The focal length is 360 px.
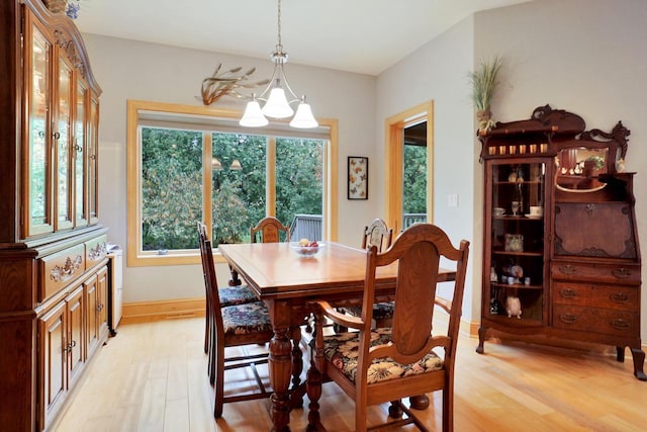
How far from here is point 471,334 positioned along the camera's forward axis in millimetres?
3162

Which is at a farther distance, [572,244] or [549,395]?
[572,244]

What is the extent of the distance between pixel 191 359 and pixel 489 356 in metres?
2.27

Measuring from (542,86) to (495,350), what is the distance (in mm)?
2209

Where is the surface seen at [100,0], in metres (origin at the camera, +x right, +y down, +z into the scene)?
(-1.81, -1.74, 2.91)

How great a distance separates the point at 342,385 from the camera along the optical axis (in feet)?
5.10

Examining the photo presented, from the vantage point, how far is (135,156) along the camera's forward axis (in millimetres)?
3646

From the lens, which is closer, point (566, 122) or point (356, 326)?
point (356, 326)

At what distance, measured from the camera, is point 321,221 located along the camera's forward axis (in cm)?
457

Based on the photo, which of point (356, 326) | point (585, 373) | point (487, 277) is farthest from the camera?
point (487, 277)

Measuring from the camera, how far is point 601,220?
107 inches

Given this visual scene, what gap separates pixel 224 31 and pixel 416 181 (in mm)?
2609

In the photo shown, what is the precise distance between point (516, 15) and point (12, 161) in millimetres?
3628

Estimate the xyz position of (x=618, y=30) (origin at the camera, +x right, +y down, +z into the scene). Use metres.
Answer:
(2.29, -1.44, 2.79)

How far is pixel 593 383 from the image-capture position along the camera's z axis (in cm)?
235

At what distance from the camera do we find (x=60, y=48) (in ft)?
6.59

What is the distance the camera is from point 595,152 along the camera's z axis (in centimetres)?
286

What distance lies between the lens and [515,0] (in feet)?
9.73

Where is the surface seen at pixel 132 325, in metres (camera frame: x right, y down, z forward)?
(-1.84, 1.05, 3.46)

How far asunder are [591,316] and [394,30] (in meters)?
2.97

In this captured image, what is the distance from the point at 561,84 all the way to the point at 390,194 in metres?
2.05

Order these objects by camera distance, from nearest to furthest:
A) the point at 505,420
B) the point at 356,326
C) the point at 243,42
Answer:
the point at 356,326 < the point at 505,420 < the point at 243,42

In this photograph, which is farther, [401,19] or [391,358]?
[401,19]
